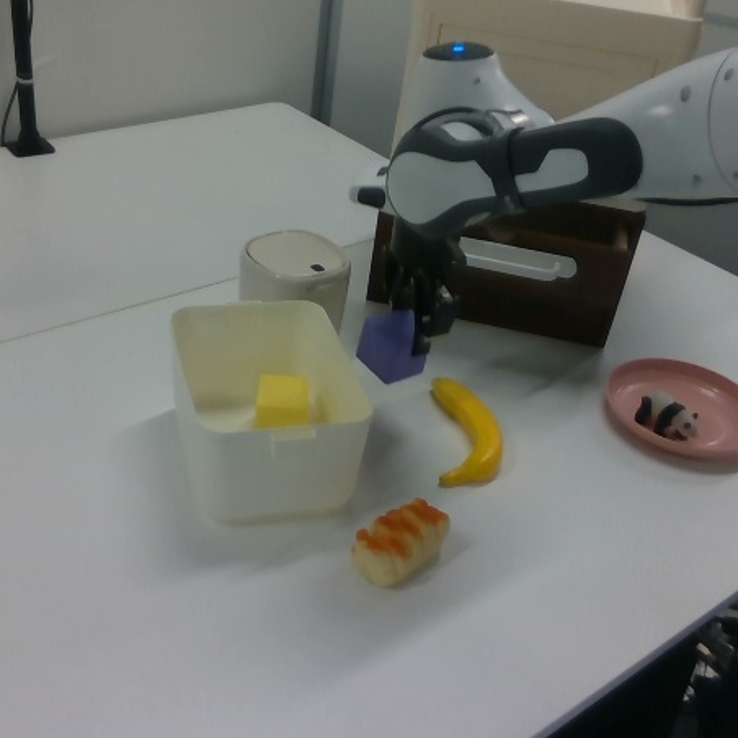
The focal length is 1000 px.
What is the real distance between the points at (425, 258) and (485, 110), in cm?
18.6
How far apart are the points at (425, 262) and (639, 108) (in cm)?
35.7
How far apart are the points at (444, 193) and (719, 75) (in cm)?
24.0
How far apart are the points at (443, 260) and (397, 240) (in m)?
0.05
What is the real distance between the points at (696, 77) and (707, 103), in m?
0.03
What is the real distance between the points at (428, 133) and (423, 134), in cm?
0.6
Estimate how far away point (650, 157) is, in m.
0.74
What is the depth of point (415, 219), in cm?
89.7
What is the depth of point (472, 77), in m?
0.93
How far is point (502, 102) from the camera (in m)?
0.93
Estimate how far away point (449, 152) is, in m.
0.85
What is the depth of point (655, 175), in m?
0.74
